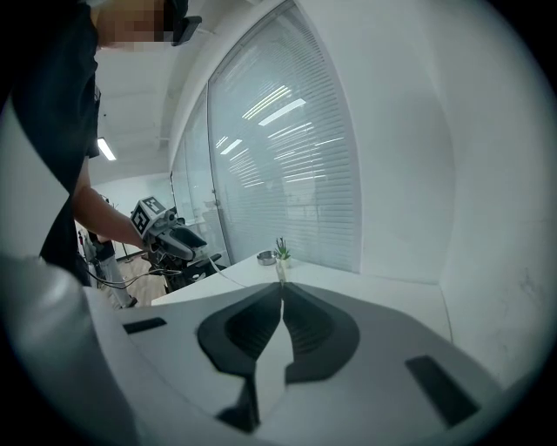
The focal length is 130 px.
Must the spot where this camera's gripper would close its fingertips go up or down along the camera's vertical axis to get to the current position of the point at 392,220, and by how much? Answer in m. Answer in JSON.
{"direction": "up", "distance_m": 0.047}

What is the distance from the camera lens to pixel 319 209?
504 mm

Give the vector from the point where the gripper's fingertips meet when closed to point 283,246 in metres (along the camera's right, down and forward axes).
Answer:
(0.018, 0.067, 0.447)

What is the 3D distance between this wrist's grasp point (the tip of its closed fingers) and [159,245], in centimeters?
31.1

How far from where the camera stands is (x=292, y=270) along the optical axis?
52.0cm

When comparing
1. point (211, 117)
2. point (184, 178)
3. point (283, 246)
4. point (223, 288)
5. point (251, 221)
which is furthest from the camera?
point (184, 178)

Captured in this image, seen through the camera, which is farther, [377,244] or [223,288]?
[223,288]

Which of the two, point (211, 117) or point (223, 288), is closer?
point (223, 288)

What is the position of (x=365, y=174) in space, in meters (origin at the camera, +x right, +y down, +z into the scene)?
(0.264, -0.137, 0.355)

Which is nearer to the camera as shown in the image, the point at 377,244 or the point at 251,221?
the point at 377,244

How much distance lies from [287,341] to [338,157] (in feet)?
1.796

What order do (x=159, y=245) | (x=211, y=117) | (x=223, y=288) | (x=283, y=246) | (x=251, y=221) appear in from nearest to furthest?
(x=159, y=245) < (x=223, y=288) < (x=283, y=246) < (x=251, y=221) < (x=211, y=117)

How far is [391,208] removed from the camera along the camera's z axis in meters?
0.319

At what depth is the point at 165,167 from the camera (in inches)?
155.19

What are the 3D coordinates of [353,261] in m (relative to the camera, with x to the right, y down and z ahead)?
(0.265, 0.156, 0.429)

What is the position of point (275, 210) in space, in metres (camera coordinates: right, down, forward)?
(-0.027, -0.043, 0.663)

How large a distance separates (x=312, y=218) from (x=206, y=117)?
4.721 feet

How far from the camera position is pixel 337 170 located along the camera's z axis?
425 mm

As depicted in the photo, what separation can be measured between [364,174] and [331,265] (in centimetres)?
36.5

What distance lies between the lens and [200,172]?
1289mm

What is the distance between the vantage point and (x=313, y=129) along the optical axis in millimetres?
442

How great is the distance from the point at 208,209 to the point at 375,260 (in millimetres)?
1426

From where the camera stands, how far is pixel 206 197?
1.257 metres

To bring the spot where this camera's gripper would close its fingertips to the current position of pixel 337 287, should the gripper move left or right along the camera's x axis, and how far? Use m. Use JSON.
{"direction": "right", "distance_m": 0.187}

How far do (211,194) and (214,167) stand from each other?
10.02 inches

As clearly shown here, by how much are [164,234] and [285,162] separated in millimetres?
522

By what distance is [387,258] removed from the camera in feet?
1.120
